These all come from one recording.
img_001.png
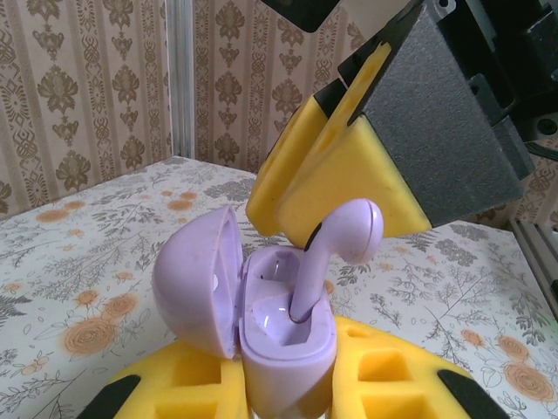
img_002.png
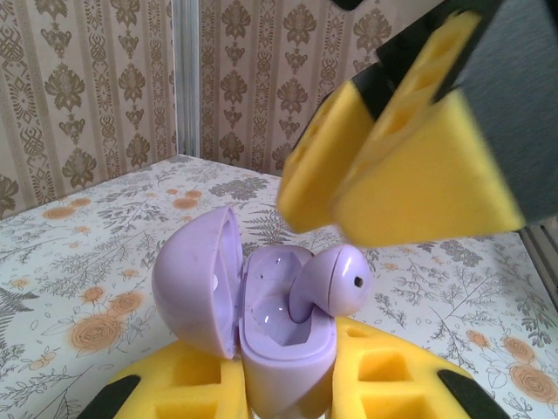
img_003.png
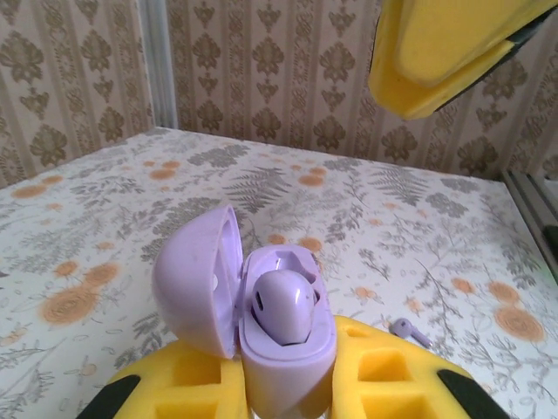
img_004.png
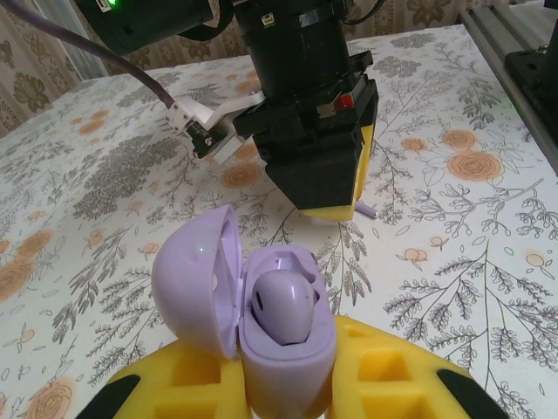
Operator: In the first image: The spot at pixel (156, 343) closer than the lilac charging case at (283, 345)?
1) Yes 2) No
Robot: 2
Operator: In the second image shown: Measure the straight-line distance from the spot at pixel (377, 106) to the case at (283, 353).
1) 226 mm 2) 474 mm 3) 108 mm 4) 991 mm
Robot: 3
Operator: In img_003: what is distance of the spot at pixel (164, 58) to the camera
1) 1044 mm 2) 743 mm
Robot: 2
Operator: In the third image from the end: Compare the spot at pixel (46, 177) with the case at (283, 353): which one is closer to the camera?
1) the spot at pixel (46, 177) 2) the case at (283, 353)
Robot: 2
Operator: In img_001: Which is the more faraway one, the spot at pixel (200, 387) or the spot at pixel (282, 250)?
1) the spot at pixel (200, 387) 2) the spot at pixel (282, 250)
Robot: 2
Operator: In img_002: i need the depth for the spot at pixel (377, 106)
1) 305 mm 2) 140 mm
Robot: 2
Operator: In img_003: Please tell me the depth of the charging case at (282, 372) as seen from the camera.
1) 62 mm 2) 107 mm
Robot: 1
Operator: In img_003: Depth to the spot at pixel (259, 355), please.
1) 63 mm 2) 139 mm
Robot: 1
